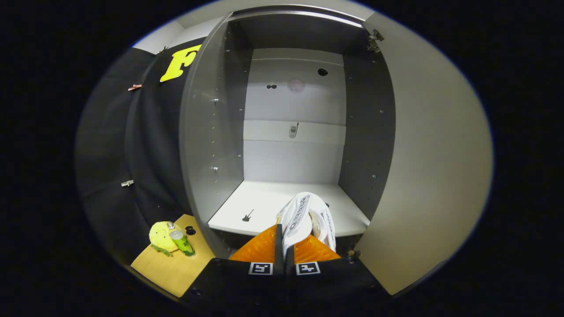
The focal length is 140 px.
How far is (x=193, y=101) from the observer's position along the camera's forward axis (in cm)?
17.7

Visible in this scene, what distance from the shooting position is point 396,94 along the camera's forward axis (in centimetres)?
17.3

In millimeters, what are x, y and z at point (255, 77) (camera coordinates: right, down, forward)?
(-106, -355, 417)

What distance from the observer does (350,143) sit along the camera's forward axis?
16.33 inches

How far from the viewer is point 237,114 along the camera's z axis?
1.286 ft

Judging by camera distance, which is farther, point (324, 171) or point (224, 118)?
point (324, 171)

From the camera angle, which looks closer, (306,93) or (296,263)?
(296,263)

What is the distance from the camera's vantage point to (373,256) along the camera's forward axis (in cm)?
18.1

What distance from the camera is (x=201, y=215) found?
21.4 cm

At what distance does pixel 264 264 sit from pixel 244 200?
0.302m

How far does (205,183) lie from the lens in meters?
0.239

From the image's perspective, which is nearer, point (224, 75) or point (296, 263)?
point (296, 263)

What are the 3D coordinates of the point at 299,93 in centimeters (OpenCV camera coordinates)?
(4.6, -27.5, 43.4)

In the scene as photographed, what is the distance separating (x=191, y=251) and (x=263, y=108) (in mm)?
662

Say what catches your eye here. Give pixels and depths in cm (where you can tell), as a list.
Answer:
- white shoe [306,215]
- shoe cabinet [216,132]: 27.7 cm
- white bottom shelf [260,204]: 33.7 cm
- green can [182,242]: 32.3 cm
- yellow plush toy [161,237]

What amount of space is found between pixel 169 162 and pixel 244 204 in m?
0.521

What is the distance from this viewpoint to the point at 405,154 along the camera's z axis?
0.559 feet

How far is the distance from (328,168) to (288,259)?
0.453 m
